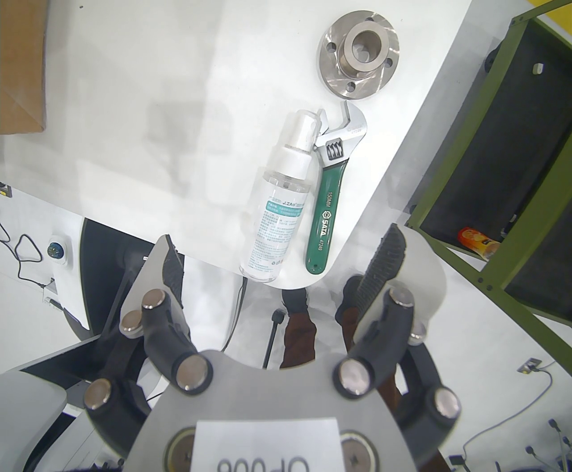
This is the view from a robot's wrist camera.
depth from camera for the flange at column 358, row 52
145 millimeters
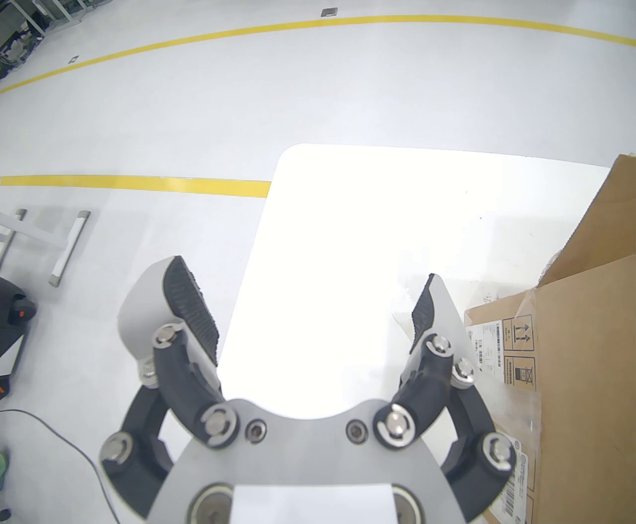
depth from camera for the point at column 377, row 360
355 millimeters
